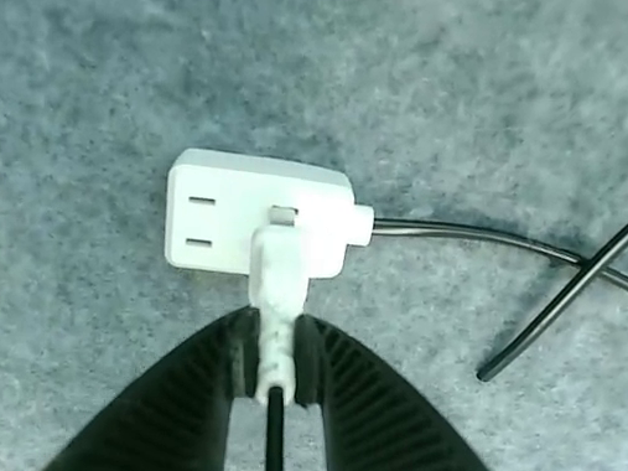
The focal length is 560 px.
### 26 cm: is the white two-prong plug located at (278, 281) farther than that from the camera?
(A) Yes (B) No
(B) No

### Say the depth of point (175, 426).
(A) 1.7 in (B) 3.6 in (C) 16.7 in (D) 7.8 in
(B) 3.6 in

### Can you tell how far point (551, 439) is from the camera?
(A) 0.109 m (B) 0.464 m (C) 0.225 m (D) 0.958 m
(C) 0.225 m

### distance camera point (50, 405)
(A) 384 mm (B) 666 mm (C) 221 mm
(C) 221 mm

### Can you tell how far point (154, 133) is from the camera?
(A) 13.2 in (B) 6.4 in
(B) 6.4 in

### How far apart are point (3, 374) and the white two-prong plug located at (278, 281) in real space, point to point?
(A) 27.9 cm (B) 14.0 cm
(B) 14.0 cm

